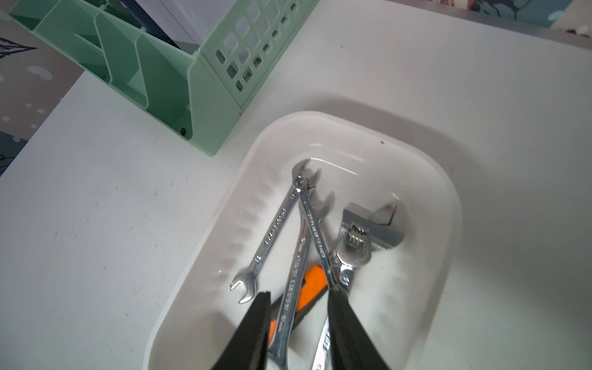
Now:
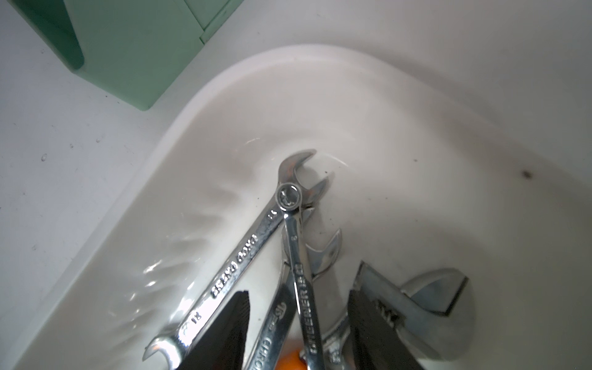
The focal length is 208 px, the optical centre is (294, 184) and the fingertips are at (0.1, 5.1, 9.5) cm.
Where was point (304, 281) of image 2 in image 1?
[313, 222]
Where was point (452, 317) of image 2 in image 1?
[392, 225]
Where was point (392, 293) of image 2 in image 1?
[359, 220]
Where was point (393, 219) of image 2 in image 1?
[356, 185]
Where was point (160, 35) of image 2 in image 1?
[222, 116]
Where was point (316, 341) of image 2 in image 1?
[324, 251]
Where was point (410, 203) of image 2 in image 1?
[364, 175]
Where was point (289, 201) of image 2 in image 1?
[300, 186]
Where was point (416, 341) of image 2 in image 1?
[375, 241]
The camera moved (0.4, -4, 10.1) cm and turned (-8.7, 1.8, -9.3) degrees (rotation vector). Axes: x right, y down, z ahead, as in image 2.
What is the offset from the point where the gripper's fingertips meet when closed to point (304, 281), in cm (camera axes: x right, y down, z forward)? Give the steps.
Match in image 1: (313, 222)
Lens distortion: small
With the camera's turn undone = (313, 222) rotated by (8.7, -1.8, 9.3) degrees = (302, 192)
Parallax in y = 192 − 281 = -89 px
Pixels from centre = 192 − 184 = 8 px
Depth = (focal length × move down − pixels from centre × move ahead) / parallax = (208 × (-4) − 8 × 10.1) / (-89) = (-832 − 80.8) / (-89) = -912.8 / (-89) = 10.3 cm
Right of the camera ≈ 0.5 cm
Down from the camera ≈ 4.5 cm
From the fingertips = (right, down, depth) − fingertips = (0.5, 4.5, 10.3) − (0.1, 5.1, 9.5) = (0.4, -0.6, 0.8) cm
Would closing now pinch that exact spot? maybe
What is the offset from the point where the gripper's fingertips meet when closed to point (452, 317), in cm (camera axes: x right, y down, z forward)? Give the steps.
Match in image 1: (392, 225)
Lens distortion: small
With the camera's turn undone = (392, 225) rotated by (8.7, -1.8, 9.3) degrees = (377, 207)
Parallax in y = 207 − 317 = -110 px
Pixels from centre = 207 − 184 = 23 px
Depth = (focal length × move down − pixels from centre × move ahead) / parallax = (208 × (-4) − 23 × 10.1) / (-110) = (-832 − 232.3) / (-110) = -1064.3 / (-110) = 9.7 cm
Right of the camera ≈ 7.3 cm
Down from the camera ≈ 5.8 cm
From the fingertips = (right, down, depth) − fingertips = (7.3, 5.8, 9.7) − (0.1, 5.1, 9.5) = (7.2, 0.7, 0.2) cm
Would closing now pinch that exact spot? no
